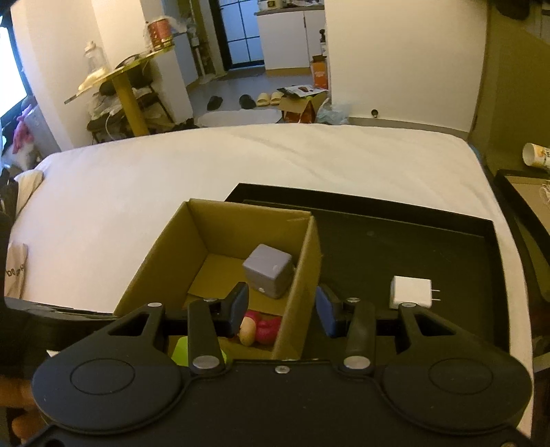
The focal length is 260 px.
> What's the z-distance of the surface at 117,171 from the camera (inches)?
It's 23.3 inches away.
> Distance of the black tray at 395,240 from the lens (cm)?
The camera is 32.9 centimeters from the black tray at 395,240.
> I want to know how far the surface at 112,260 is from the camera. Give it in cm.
About 37.3 centimeters.
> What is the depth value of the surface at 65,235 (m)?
I'd estimate 0.449 meters.
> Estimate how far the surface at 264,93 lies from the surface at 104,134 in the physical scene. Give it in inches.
Roughly 48.4 inches in a straight line.
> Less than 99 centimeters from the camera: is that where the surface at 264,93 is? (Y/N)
N
